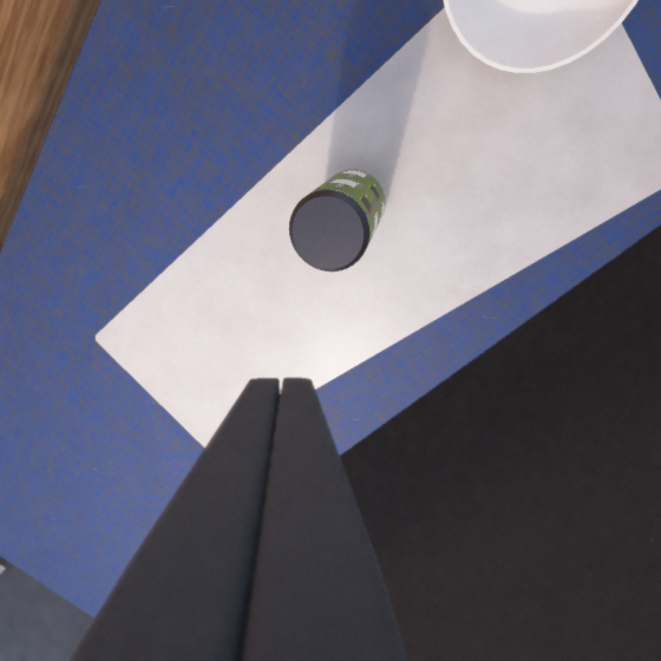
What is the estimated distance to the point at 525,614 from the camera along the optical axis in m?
0.56

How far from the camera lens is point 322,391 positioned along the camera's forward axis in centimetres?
57.0

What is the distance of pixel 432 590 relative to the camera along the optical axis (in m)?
0.71

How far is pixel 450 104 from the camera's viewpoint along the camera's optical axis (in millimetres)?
391

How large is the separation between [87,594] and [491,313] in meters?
1.06

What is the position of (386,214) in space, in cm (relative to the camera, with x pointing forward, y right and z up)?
(44.8, 5.8, 11.9)

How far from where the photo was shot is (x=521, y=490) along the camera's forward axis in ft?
2.33

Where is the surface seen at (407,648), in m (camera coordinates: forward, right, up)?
(0.668, 0.119, -0.488)

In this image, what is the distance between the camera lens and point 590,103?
36.8 centimetres

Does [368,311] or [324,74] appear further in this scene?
[368,311]

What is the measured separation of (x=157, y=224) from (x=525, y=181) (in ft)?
1.31

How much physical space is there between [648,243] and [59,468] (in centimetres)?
122.2

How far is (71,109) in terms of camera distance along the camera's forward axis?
1.540 feet

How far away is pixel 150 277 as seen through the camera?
0.55 meters

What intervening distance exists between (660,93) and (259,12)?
348 mm

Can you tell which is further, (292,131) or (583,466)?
(583,466)
